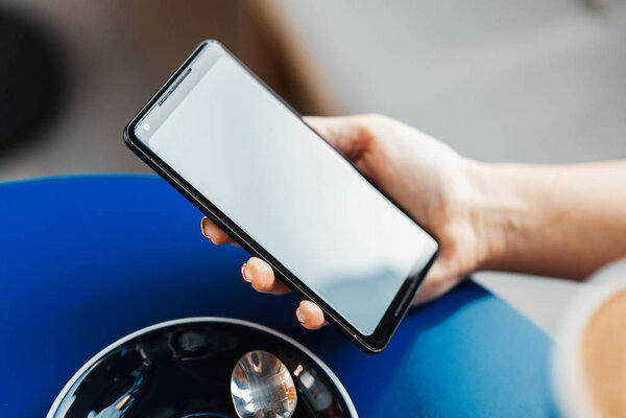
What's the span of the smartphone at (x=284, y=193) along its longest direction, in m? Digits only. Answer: 0.142
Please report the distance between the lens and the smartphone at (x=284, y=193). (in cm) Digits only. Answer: 39.4
